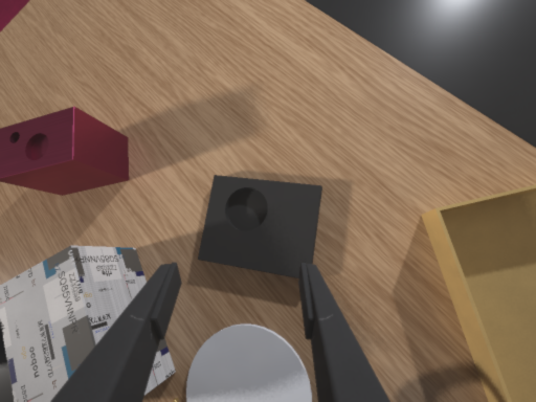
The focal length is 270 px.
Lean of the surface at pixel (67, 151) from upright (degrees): 89
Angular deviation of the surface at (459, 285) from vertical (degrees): 1
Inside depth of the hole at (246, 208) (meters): 0.007
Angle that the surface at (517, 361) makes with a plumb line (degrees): 90
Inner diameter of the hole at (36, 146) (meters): 0.021
